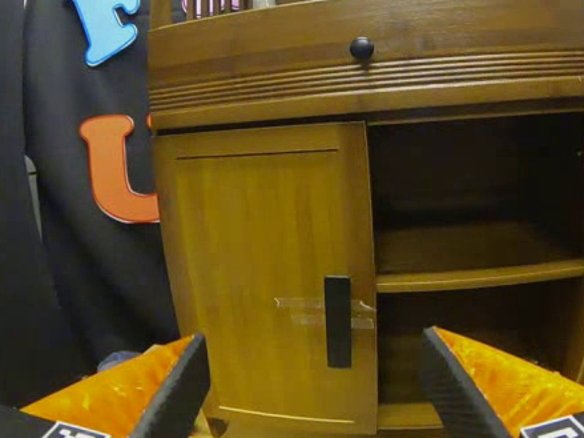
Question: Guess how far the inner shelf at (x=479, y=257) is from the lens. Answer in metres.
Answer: around 0.527m

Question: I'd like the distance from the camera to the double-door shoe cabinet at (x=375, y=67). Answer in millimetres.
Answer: around 425mm

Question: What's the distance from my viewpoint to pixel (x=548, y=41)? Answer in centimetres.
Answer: around 36.3cm

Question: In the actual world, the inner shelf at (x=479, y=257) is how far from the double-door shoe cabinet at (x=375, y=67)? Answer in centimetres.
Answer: around 31.2cm

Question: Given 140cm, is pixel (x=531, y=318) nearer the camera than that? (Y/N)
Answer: Y

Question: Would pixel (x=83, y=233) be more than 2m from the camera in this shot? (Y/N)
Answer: N

